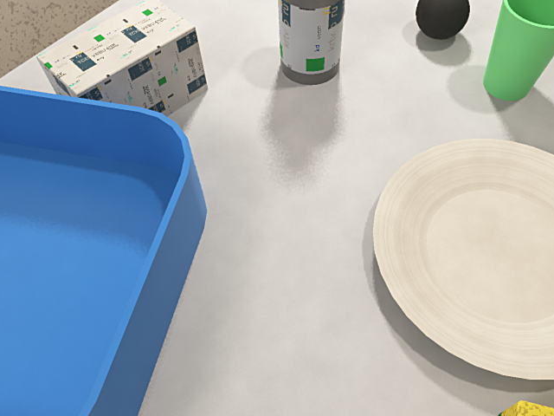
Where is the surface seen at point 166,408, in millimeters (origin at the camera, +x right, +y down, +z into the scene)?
(-75, 137, 352)

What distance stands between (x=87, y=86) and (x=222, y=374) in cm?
25.1

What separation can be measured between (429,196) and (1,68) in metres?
0.577

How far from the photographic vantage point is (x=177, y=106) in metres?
0.502

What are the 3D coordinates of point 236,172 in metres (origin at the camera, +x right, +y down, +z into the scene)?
(-0.036, -0.032, 0.460)

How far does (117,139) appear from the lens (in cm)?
44.2

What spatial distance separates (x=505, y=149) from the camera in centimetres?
44.1

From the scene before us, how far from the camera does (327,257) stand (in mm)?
409

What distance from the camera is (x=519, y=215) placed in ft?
1.375

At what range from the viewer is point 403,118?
490 millimetres

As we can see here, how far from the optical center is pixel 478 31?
0.557m

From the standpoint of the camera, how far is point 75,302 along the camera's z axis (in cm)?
39.4

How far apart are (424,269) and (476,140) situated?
13.7 centimetres

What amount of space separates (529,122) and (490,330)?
0.753 ft

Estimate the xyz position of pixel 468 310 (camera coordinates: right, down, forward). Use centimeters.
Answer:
(14.5, 7.8, 37.4)

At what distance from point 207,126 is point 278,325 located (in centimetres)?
21.3

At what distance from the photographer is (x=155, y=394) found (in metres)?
0.357
